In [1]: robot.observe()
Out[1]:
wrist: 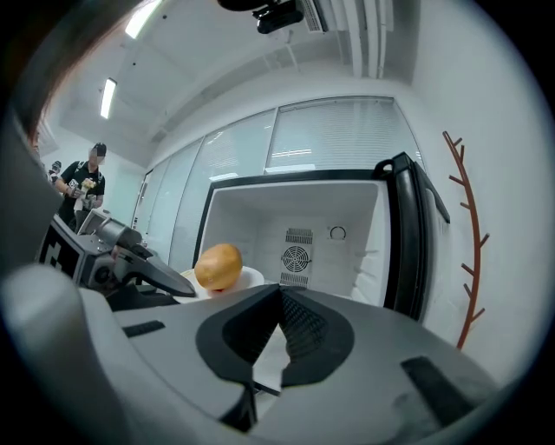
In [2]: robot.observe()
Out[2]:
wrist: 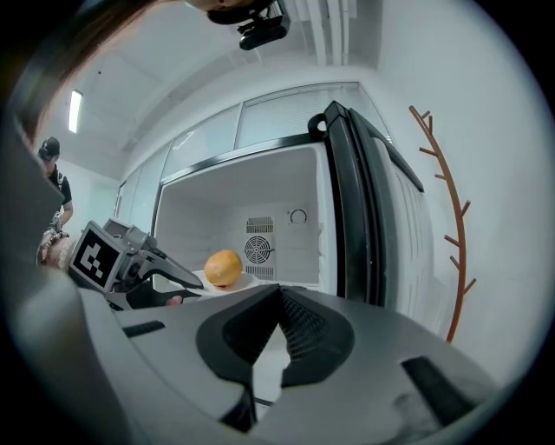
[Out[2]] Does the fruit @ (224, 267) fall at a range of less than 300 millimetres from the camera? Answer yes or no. yes
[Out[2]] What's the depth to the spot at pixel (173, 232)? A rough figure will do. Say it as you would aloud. two hundred eighty millimetres
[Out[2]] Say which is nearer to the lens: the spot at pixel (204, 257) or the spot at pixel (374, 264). the spot at pixel (374, 264)
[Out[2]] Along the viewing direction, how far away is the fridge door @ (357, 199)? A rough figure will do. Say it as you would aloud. one hundred millimetres
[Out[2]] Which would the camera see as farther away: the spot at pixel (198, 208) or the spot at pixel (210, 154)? the spot at pixel (210, 154)
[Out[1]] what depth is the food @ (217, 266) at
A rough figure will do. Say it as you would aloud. one hundred fifty-seven millimetres
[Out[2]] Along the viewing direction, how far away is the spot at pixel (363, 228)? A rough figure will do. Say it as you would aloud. ninety-three millimetres
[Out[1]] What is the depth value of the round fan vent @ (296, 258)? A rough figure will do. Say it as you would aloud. three hundred ninety-seven millimetres
